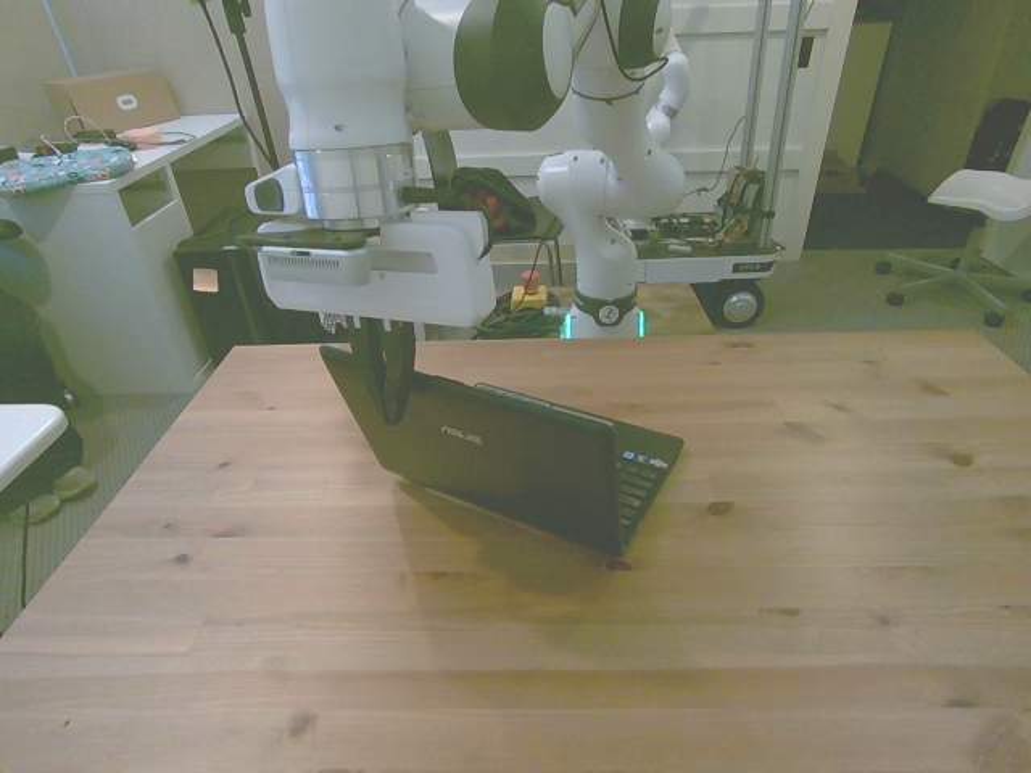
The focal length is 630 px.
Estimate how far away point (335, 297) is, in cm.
48.3
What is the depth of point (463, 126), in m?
0.478
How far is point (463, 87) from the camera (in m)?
0.436
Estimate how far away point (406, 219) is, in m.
0.432
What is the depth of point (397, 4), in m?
0.405
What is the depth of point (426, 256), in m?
0.438
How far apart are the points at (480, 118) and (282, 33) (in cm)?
14.0
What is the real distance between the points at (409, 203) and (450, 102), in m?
0.081
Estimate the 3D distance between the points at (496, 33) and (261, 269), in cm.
25.2
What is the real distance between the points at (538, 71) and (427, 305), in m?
0.174
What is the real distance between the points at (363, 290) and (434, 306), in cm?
6.2
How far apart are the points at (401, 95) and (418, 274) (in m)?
0.119
